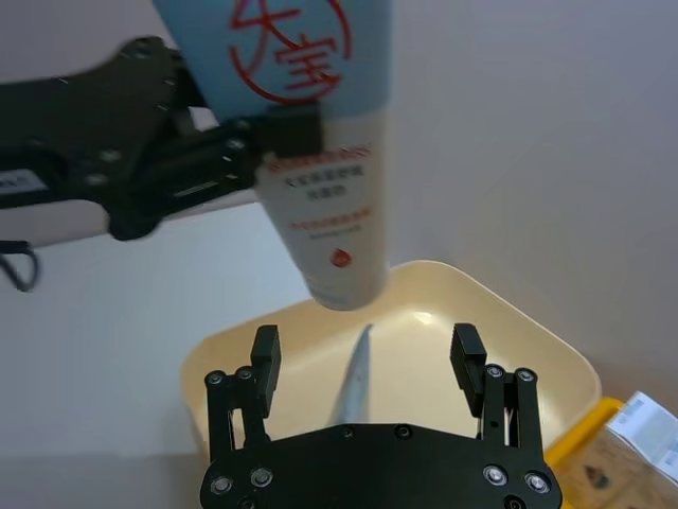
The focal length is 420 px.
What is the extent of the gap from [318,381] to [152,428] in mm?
173

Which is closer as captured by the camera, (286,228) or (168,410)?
(286,228)

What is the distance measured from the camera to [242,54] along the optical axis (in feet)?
0.425

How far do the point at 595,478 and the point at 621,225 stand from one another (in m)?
0.210

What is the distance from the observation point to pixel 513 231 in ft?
1.457

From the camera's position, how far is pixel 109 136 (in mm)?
131

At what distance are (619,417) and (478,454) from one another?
0.939ft

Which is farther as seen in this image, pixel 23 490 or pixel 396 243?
pixel 396 243

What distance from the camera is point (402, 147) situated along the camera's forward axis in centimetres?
54.8

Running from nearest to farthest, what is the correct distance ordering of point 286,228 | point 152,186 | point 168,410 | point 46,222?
point 152,186 < point 286,228 < point 168,410 < point 46,222

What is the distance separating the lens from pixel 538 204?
410mm

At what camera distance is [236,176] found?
0.137 meters

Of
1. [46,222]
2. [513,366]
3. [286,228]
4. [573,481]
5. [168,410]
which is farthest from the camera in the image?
[46,222]

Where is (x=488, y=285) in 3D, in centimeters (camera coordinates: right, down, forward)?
(17.5, 3.7, 49.3)

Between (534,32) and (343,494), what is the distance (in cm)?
40.7

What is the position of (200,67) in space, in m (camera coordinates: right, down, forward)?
(-0.046, -0.061, 0.135)

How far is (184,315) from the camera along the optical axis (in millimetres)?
531

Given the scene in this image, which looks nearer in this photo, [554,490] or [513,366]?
[554,490]

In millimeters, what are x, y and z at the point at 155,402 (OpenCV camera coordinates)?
(-192, 153, 428)

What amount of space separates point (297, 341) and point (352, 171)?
338 millimetres

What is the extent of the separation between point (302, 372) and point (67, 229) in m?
0.473

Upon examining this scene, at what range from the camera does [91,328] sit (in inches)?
20.01

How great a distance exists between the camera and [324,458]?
11.2 cm
